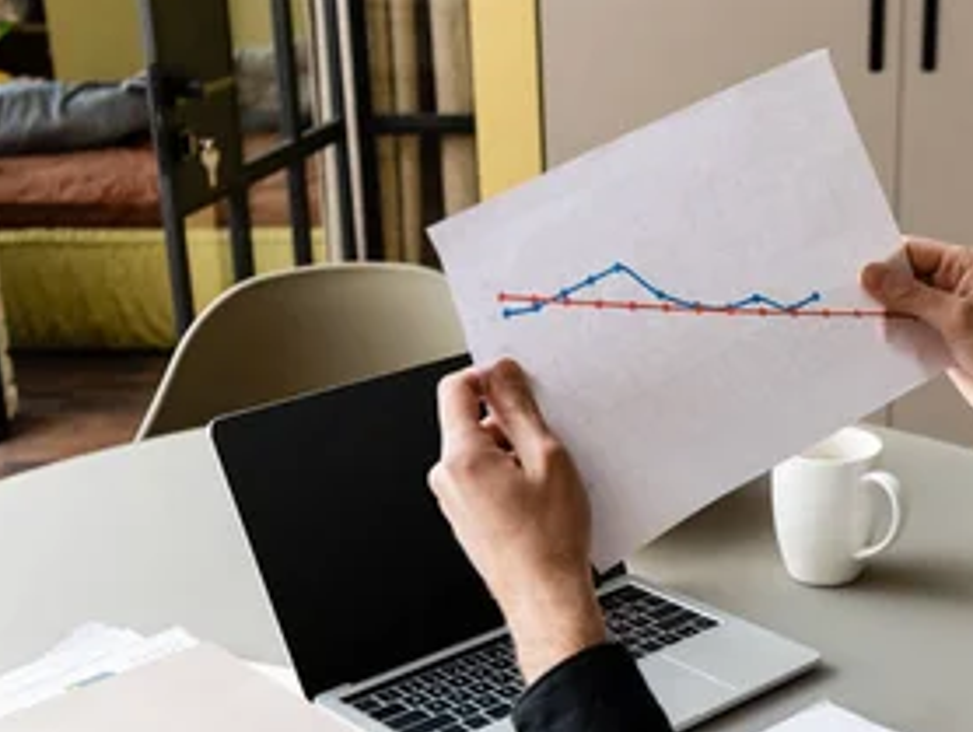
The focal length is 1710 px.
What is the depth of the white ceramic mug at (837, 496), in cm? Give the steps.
Edge pixels: (838, 430), (838, 587)
True span: about 12.5 cm
Span in pixels = 587 - 430 = 157 px
Depth = focal length * true span / span in pixels = 1710 * 12.5 / 157 = 136.1 cm
